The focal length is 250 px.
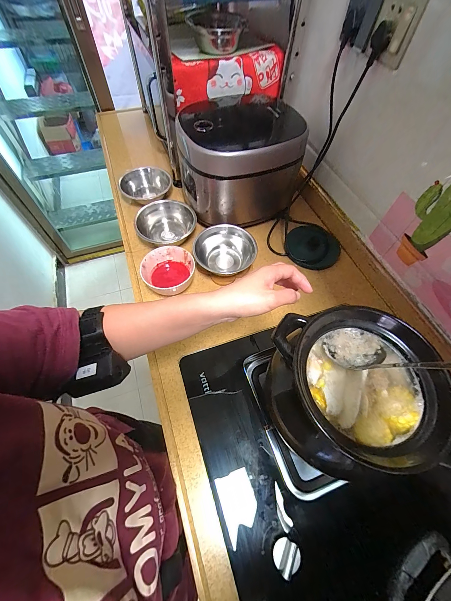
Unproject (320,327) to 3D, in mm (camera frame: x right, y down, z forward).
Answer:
(126, 36, 333)

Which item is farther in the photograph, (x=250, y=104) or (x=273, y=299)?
(x=250, y=104)

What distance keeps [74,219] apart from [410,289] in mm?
1756

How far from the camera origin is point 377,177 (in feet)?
1.851

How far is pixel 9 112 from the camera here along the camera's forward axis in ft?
4.277

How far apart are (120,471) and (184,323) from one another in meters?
0.149

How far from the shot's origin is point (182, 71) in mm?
626

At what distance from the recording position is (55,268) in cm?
154.0

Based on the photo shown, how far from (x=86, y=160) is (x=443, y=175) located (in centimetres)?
168.4

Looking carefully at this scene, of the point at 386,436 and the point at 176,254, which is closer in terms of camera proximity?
the point at 386,436

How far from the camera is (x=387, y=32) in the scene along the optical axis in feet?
1.444

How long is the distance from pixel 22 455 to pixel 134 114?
1342mm

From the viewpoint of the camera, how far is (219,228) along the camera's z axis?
0.630 metres

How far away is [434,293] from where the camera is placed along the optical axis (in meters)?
0.500

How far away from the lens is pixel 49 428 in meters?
0.179

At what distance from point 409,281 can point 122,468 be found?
2.022ft

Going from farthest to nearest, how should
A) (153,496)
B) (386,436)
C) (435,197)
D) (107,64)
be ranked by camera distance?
(107,64)
(435,197)
(386,436)
(153,496)

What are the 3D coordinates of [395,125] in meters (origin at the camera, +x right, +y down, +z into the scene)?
(0.342, -0.353, 0.506)

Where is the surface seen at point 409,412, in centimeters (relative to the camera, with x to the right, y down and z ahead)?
(21.8, 13.3, 29.7)

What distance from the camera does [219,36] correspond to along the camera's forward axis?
0.621 m

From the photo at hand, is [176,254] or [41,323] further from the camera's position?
[176,254]

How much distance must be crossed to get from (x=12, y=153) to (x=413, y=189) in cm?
193.9

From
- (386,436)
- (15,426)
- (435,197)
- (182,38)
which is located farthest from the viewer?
(182,38)
